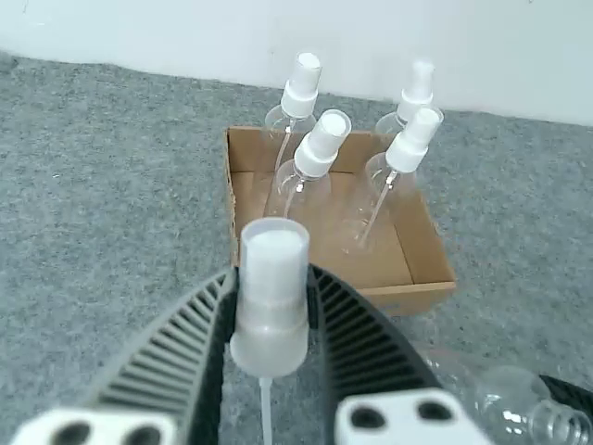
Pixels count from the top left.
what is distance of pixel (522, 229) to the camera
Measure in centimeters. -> Approximately 47.7 centimeters.
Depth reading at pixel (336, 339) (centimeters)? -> Roughly 9.9 centimeters from the viewpoint.
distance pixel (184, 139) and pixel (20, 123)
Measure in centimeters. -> Roughly 16.4 centimeters.
